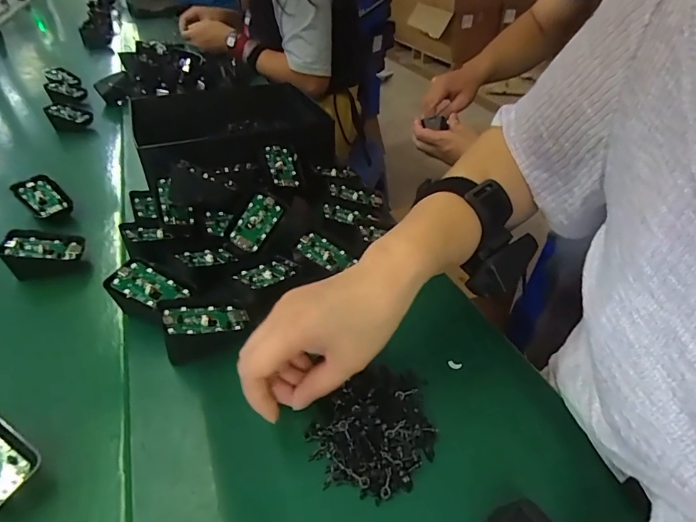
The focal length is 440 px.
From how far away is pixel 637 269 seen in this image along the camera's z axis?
0.596ft

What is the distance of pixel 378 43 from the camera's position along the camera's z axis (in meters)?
1.57

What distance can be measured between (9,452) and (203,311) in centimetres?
14.9

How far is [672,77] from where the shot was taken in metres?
0.18

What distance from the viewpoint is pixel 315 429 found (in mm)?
299

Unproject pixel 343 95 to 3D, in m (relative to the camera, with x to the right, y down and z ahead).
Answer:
(-0.011, -0.400, 1.053)

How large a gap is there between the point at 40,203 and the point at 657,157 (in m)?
0.58

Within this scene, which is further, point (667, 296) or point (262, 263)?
point (262, 263)

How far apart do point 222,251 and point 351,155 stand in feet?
2.72

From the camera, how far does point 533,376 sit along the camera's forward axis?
0.34 metres

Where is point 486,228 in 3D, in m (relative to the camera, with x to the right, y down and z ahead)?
(0.104, -0.024, 0.327)

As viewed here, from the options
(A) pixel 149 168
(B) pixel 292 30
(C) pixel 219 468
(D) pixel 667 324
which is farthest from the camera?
(B) pixel 292 30

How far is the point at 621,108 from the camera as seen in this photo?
8.56 inches

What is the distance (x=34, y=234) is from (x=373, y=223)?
0.34m

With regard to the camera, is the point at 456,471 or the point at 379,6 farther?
the point at 379,6

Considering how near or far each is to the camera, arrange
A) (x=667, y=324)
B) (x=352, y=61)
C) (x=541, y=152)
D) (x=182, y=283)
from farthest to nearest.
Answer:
(x=352, y=61) > (x=182, y=283) > (x=541, y=152) > (x=667, y=324)

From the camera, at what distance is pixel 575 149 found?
0.907 feet

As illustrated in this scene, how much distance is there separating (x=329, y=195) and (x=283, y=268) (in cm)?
12.2

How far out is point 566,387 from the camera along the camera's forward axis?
11.71 inches

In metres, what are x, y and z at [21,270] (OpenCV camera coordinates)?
(-0.314, 0.009, 0.420)

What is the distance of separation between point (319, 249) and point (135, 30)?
4.304 ft

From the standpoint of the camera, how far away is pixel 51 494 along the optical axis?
0.939 feet

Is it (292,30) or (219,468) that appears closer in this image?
(219,468)
